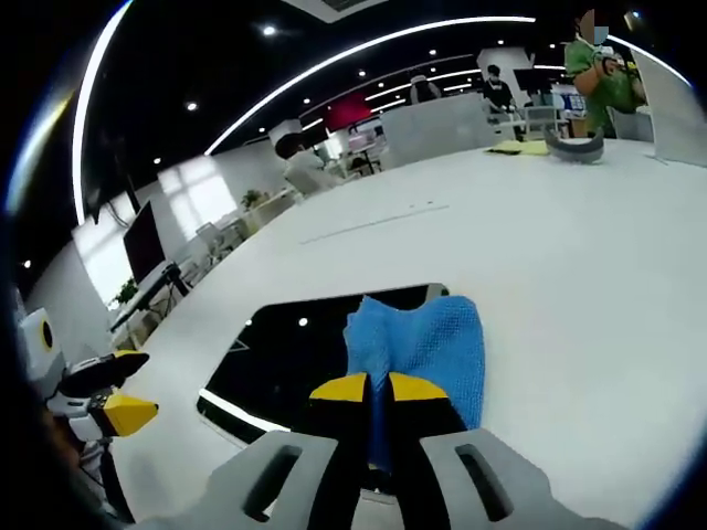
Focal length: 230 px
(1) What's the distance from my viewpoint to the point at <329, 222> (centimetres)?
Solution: 49.6 cm
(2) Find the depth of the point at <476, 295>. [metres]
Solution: 0.163 m
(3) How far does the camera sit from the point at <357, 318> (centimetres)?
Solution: 14.4 cm
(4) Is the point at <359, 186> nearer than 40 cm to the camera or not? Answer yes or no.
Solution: No
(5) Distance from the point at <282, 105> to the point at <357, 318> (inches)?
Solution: 222.6 in
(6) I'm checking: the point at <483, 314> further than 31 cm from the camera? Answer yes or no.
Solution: No
